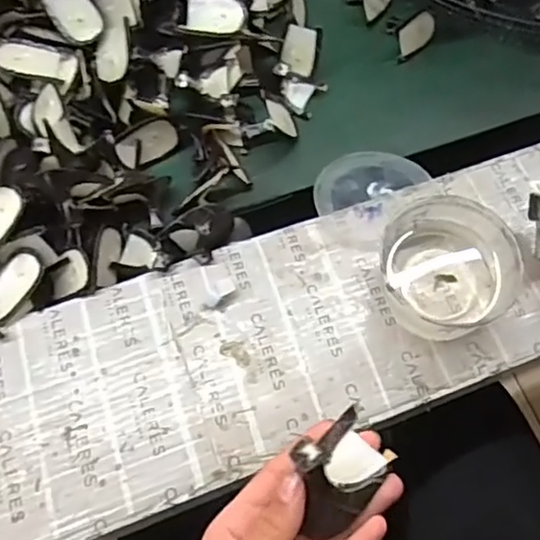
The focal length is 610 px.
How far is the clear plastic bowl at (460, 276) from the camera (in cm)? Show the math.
Edge pixels: (451, 195), (451, 340)
Physical size ~ 12.6 cm
Size in pixels = 340 - 195 = 145 px
Distance = focal length * physical size / size in pixels = 610 * 12.6 / 145 = 53.0 cm
